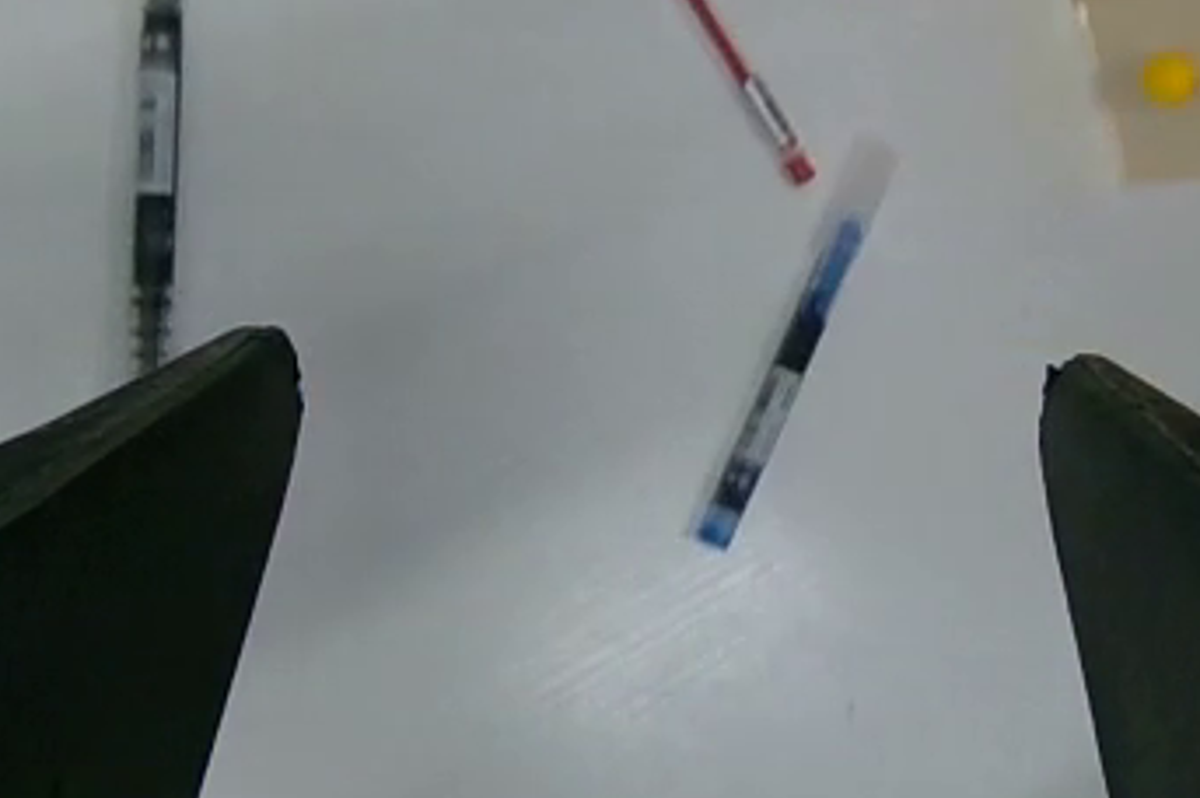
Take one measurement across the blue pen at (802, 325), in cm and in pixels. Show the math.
Physical size ~ 14.2 cm
Edges: (711, 543), (879, 143)
Size in the image = sqrt((879 - 711)**2 + (543 - 143)**2) = 434 px
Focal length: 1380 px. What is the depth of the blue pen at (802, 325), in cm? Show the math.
Distance from the camera = focal length * physical size / size in the image = 1380 * 14.2 / 434 = 45.2 cm
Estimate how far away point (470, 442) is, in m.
0.377
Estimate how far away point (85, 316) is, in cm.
32.7
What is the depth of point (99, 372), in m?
0.328
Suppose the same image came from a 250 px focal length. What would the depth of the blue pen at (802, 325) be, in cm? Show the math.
Distance from the camera = focal length * physical size / size in the image = 250 * 14.2 / 434 = 8.2 cm
